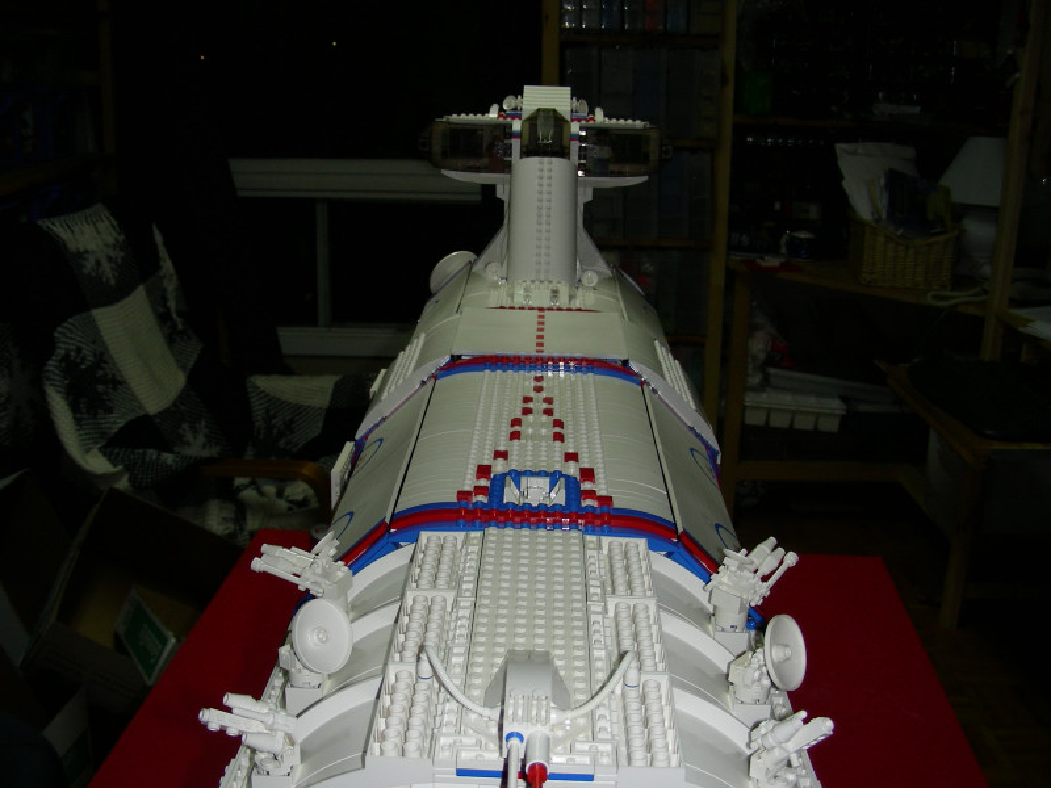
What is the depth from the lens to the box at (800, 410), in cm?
342.1
